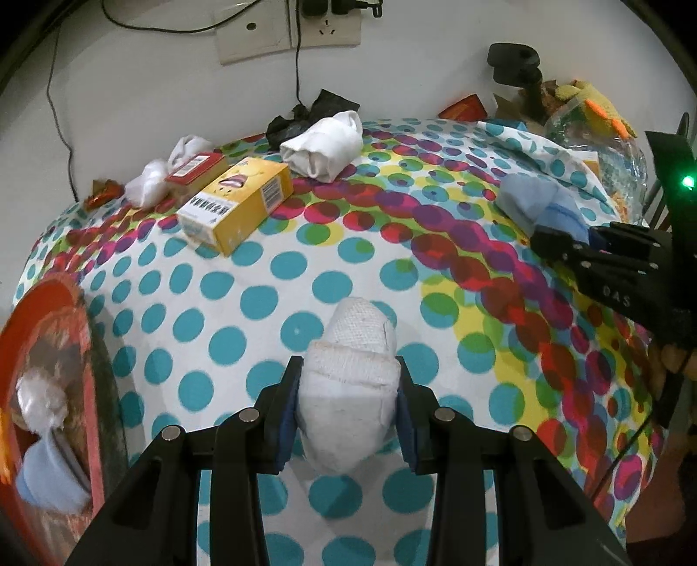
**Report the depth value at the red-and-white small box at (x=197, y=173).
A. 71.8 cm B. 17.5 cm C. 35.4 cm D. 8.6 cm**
B.

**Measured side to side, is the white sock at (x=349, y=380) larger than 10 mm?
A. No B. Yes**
B.

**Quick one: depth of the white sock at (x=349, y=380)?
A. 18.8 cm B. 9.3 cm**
B.

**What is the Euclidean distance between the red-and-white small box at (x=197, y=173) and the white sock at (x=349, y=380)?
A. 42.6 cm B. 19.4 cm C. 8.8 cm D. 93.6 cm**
B.

